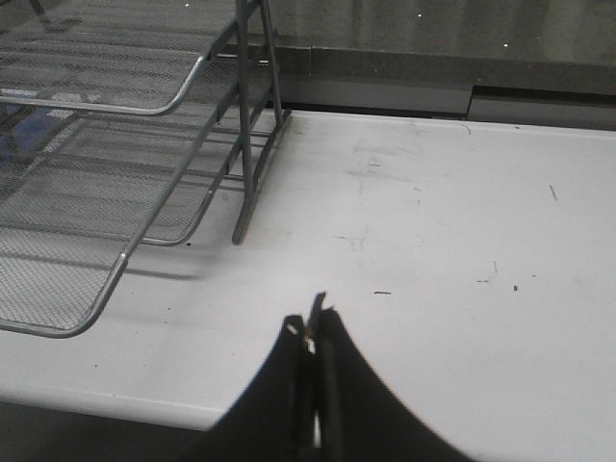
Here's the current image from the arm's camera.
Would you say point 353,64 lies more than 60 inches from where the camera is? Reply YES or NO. NO
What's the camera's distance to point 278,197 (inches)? 21.6 inches
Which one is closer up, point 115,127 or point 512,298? Point 512,298
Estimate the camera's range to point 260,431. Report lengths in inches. 2.7 inches
